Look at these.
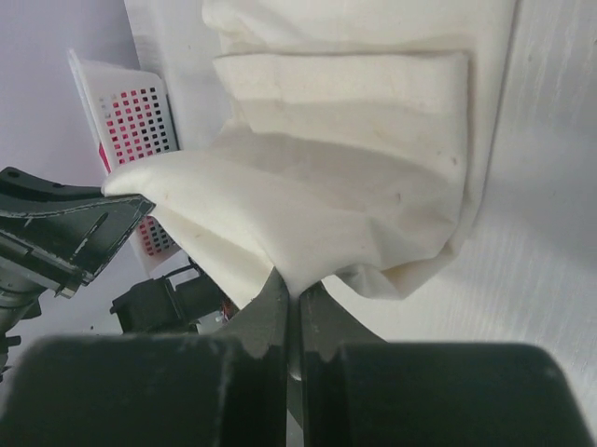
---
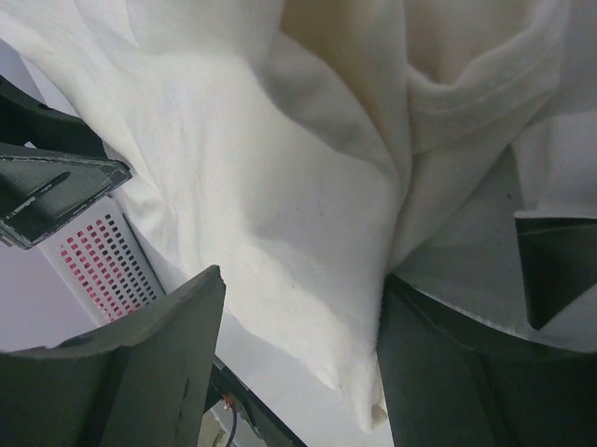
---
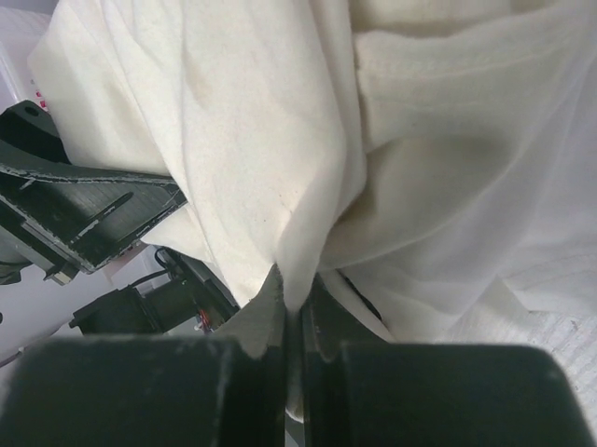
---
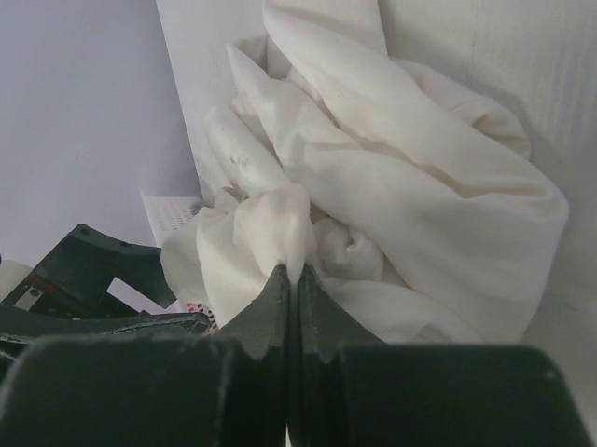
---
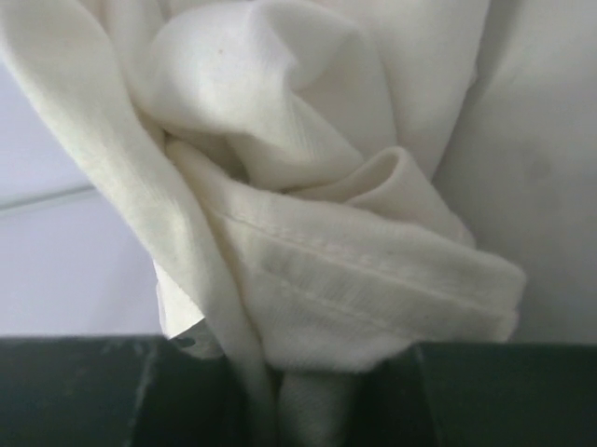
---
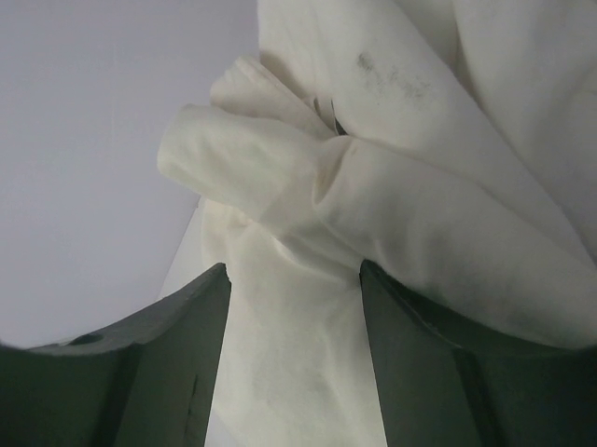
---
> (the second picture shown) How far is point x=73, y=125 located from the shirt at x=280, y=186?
8.5 inches
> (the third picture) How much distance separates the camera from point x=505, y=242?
4.8 inches
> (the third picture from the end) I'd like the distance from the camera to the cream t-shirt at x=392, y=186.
6.0 inches
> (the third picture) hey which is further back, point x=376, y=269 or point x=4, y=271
point x=4, y=271
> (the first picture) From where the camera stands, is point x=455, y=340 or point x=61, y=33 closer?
point x=455, y=340
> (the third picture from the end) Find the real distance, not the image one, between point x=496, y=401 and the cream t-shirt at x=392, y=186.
5.1 inches
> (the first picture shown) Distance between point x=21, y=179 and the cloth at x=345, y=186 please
10.4 inches
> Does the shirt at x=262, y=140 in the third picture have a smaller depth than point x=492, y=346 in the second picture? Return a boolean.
false
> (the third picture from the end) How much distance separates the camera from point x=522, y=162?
4.9 inches
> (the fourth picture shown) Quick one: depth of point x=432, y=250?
5.7 inches
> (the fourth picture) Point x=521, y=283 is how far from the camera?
5.1 inches
